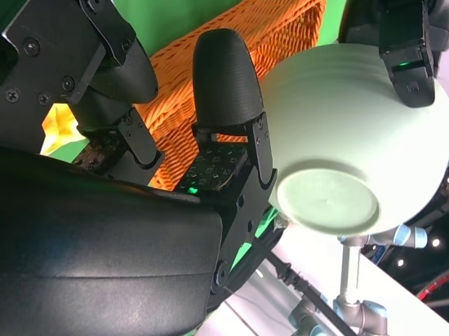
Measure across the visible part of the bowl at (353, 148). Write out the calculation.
Real size ≈ 17.4 cm
Opposite edges: (353, 44), (369, 232)
Size in the image = √((369 - 353)² + (232 - 44)²) = 189 px
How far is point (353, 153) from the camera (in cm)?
25.4
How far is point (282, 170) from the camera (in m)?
0.281
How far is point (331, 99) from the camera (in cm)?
26.3
